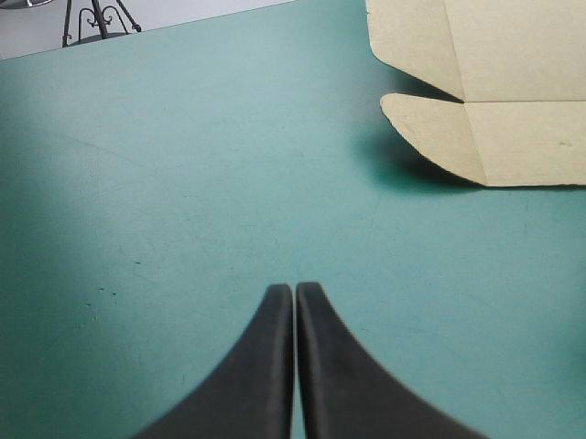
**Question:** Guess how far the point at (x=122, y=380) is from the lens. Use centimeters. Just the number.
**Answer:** 27.3

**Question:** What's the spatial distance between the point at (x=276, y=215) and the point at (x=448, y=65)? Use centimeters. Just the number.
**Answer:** 24.4

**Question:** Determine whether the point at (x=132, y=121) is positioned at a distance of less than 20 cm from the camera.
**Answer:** no

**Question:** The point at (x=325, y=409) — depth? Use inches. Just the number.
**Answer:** 2.5

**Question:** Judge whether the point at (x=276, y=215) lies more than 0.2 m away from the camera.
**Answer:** yes

